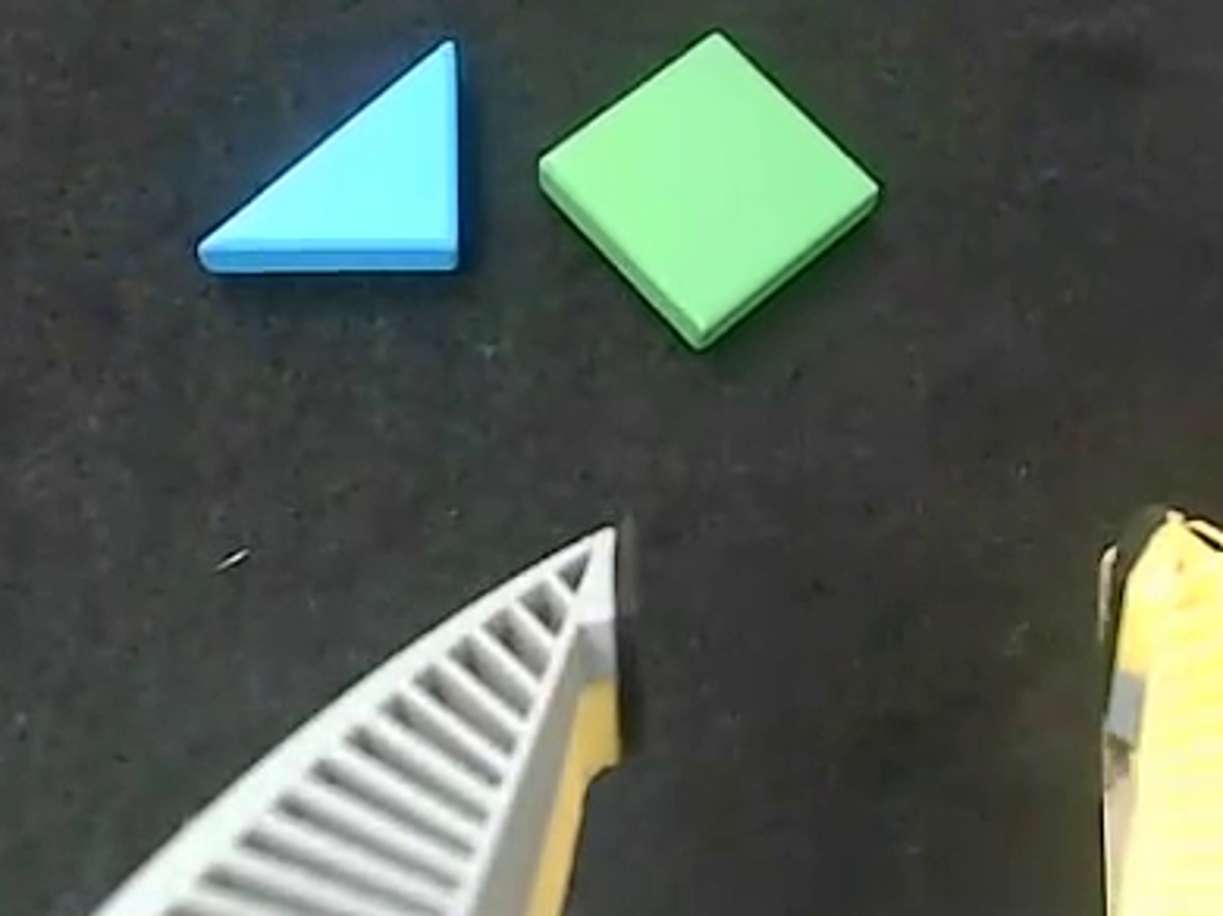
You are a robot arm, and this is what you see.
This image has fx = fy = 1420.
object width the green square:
35 millimetres
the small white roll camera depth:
Small white roll not found
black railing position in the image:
Can't see any black railing
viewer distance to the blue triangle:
195 millimetres
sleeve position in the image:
Not found
